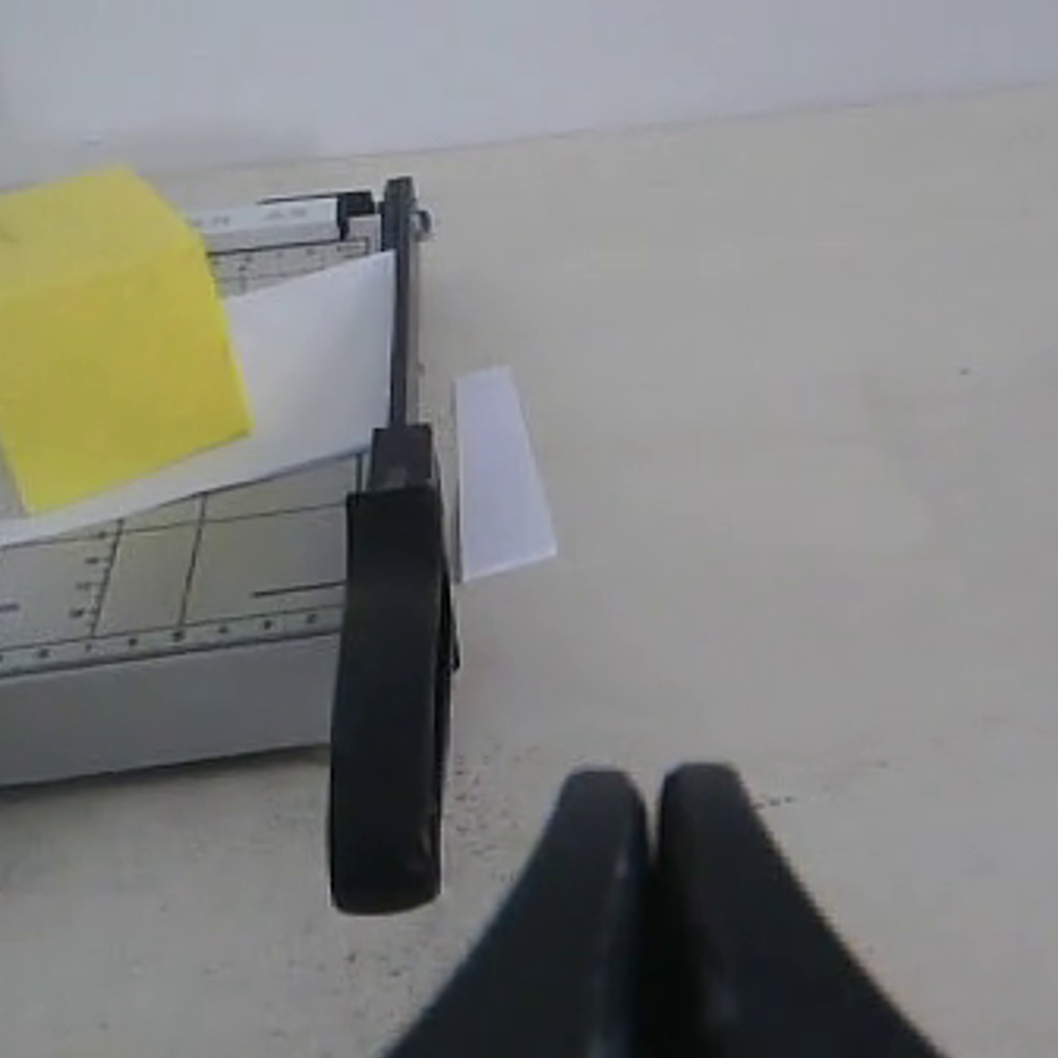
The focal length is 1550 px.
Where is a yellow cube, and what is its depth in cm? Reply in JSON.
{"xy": [73, 291], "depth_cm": 37.6}
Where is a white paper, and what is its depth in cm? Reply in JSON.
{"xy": [508, 514], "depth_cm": 44.8}
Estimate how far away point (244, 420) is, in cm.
42.1
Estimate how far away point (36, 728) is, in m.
0.355
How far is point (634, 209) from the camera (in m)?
0.605
